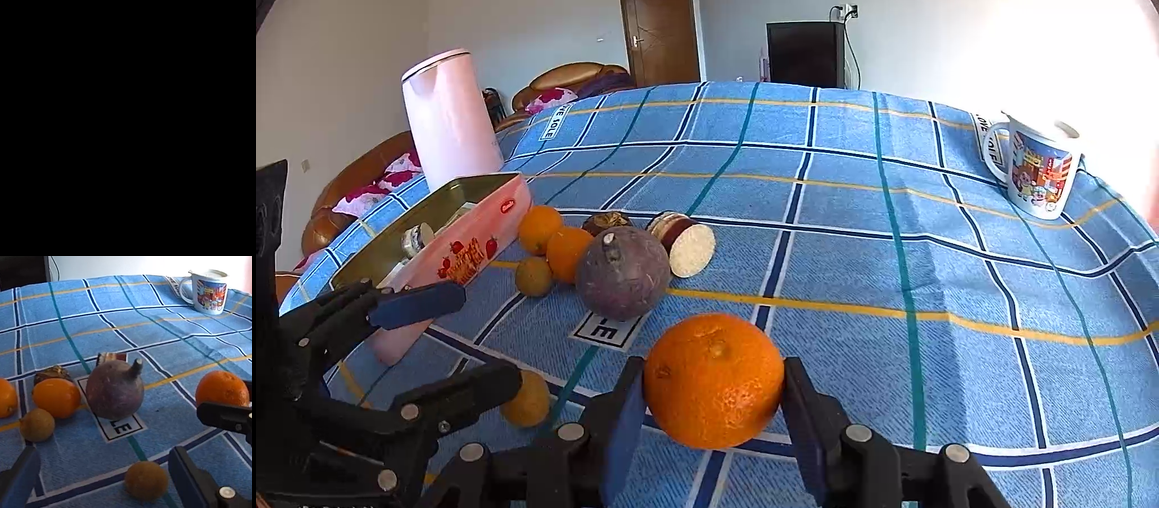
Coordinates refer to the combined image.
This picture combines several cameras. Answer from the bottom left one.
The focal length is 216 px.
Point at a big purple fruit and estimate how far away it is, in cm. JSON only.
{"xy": [115, 389], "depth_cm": 16.0}
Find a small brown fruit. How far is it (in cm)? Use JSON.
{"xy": [146, 480], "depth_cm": 11.9}
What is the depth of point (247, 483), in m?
0.125
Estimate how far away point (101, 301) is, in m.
0.417
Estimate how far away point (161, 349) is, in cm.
28.0
